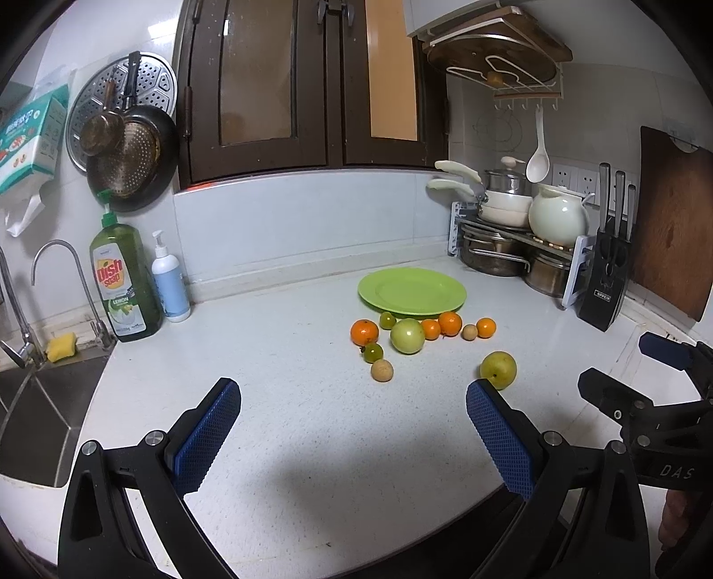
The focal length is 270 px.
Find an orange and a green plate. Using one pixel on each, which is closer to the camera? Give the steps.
Orange: at (365, 332), depth: about 39.2 cm
Green plate: at (397, 290), depth: about 56.8 cm
Depths: 39.2 < 56.8
Closer to the camera: orange
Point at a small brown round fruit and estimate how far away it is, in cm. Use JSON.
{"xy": [382, 370], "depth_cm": 33.0}
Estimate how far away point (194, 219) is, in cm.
48.6
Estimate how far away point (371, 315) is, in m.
0.49
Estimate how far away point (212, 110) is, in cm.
44.5
